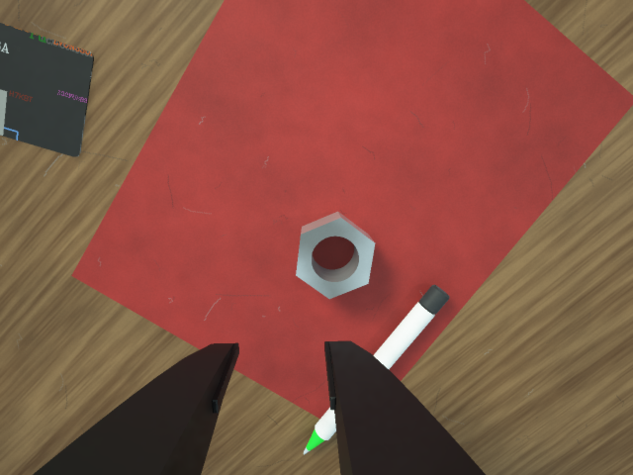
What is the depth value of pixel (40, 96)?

That's 17.5 cm.

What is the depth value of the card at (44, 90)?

That's 17.4 cm.

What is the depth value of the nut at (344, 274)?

That's 18.6 cm.

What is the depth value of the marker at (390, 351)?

That's 19.9 cm.

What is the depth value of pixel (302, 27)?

That's 17.0 cm.

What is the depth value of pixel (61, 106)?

That's 17.6 cm.

